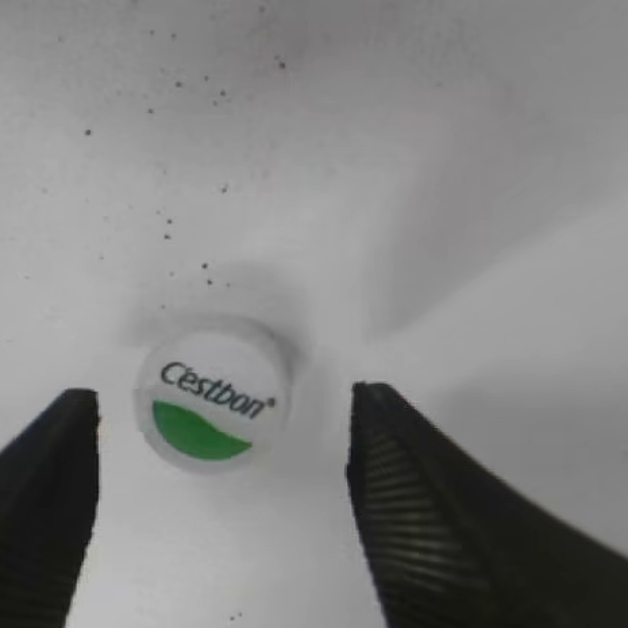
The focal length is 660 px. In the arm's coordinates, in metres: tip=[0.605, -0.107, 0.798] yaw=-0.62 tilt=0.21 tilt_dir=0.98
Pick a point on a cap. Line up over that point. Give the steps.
Cap: pixel (211, 392)
Where the gripper would land: (226, 416)
Offset right in the image: about -0.003 m
Offset up in the image: about 0.004 m
Image right, in the arm's axes = (cos(yaw), sin(yaw)) = (cos(-0.62), sin(-0.62)) = (0.814, -0.581)
Image up, in the arm's axes = (-sin(yaw), cos(yaw)) = (0.581, 0.814)
Move = offset right * image right + offset up * image up = -0.003 * (0.814, -0.581) + 0.004 * (0.581, 0.814) = (0.000, 0.005) m
Target = tip + move = (0.605, -0.107) + (0.000, 0.005) = (0.605, -0.102) m
Length of the move = sqrt(0.000^2 + 0.005^2) = 0.005 m
Already lined up (within 0.02 m)? 0.005 < 0.02, so yes
